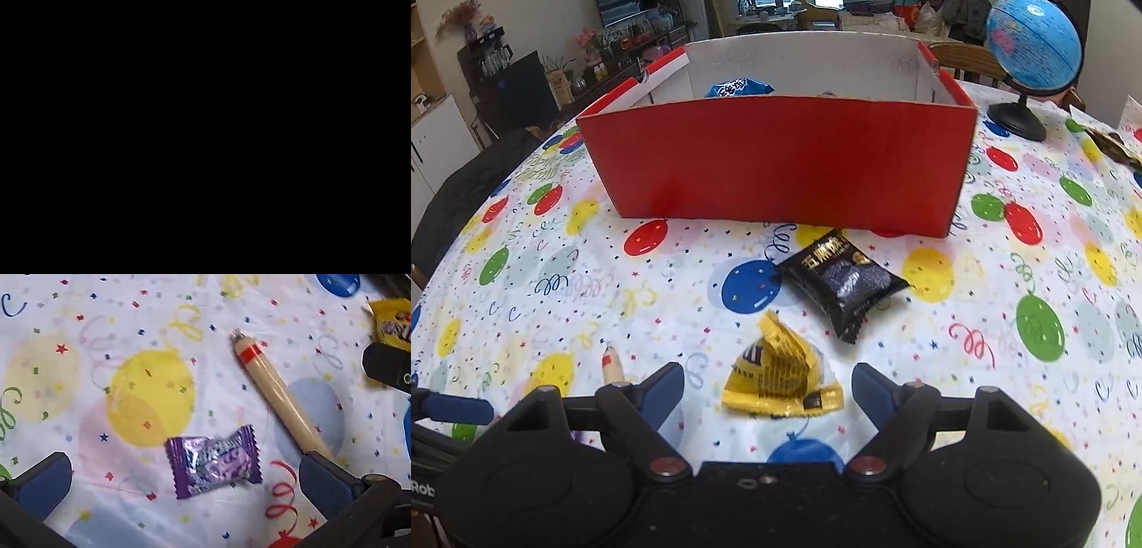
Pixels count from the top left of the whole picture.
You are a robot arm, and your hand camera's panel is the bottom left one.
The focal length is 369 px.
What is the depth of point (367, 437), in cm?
19.4
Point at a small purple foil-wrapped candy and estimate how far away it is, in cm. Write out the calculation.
Location: (213, 461)
Endpoints: (171, 470), (257, 451)
Size in the image = √((257 − 171)² + (470 − 451)²) = 88 px
Actual size ≈ 4.2 cm
Distance from the camera = focal length × actual size ÷ size in the image = 369 × 4.2 ÷ 88 = 17.6 cm
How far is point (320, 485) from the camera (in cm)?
12.1
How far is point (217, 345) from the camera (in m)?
0.198
